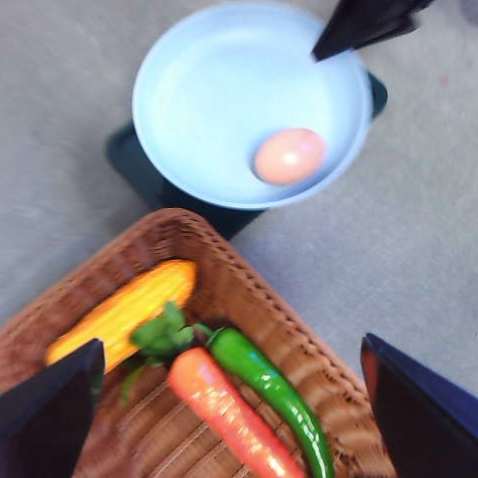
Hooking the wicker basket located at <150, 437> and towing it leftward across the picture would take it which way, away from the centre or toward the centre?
away from the centre

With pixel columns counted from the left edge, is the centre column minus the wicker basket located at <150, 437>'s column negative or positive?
positive

